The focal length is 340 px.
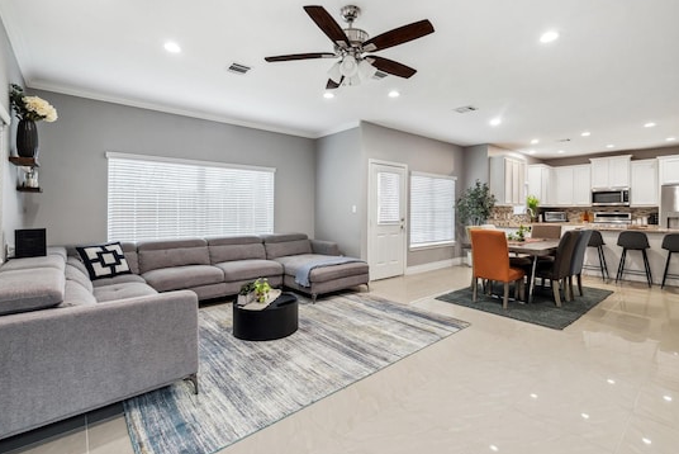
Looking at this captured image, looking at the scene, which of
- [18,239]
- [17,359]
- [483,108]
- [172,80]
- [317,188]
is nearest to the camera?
[17,359]

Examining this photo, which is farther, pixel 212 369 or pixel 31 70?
pixel 31 70

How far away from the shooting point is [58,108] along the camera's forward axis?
14.0ft

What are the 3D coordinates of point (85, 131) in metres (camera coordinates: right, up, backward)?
(-3.27, 1.23, -4.45)

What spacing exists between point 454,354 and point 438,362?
8.9 inches

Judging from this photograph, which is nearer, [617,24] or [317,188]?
[617,24]

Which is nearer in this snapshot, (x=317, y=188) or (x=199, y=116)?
(x=199, y=116)

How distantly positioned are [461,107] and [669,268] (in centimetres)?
436

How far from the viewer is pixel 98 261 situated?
406cm

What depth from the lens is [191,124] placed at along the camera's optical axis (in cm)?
527

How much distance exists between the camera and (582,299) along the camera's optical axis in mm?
4610

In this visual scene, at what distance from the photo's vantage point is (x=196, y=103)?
4.85m

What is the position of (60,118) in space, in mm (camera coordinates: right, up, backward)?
(-3450, 1339, -4281)

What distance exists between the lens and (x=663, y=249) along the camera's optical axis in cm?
534

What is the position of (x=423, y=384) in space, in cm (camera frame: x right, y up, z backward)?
(62, -116, -247)

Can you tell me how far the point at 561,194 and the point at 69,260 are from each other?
10.2 meters

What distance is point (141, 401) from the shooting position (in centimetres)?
230

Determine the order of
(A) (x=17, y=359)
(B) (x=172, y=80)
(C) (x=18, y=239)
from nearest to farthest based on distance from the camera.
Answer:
(A) (x=17, y=359) → (C) (x=18, y=239) → (B) (x=172, y=80)

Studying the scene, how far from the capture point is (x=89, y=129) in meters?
4.48

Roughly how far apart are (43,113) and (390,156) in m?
4.70

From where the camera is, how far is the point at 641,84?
3.91 m

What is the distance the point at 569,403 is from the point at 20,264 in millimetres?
4287

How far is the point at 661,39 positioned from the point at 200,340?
5008 mm
